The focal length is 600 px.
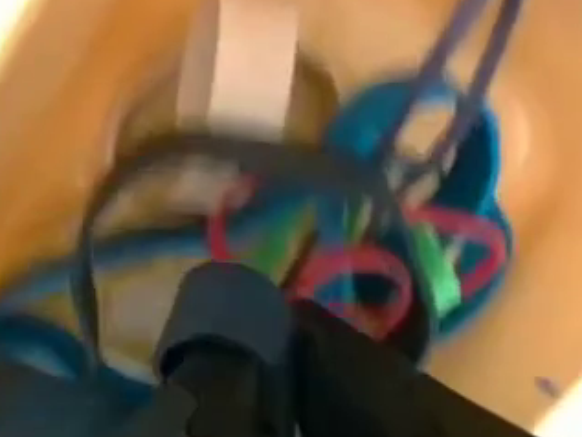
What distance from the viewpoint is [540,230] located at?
17.3 cm

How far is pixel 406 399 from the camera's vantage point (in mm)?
70

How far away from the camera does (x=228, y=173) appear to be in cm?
11.3

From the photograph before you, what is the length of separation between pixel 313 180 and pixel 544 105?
0.084 meters

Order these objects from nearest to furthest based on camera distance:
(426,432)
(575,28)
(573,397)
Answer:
(426,432)
(575,28)
(573,397)

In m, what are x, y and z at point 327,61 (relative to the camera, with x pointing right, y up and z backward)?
(0.009, 0.040, -0.154)

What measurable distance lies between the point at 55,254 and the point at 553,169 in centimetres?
13.5

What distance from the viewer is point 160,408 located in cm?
6.5

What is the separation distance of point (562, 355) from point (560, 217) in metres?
0.037

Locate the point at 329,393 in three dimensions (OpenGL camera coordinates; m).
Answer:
(0.005, -0.023, -0.081)

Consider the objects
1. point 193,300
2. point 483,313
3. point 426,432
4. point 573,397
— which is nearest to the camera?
point 426,432

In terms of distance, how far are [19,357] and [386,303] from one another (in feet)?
0.271

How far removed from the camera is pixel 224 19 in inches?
4.18

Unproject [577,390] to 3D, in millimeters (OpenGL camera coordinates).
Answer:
(68, -41, -152)

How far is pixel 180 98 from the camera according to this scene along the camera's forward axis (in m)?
0.129

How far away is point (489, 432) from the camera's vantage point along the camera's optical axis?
0.064 m

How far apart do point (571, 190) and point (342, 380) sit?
0.117 m

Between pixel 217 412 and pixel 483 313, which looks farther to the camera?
pixel 483 313

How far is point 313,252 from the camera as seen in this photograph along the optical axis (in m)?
0.119

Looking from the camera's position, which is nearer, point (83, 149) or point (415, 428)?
point (415, 428)

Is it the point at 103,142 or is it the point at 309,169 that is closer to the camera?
the point at 309,169

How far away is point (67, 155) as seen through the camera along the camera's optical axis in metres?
0.142

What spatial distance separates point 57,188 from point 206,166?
0.053 m
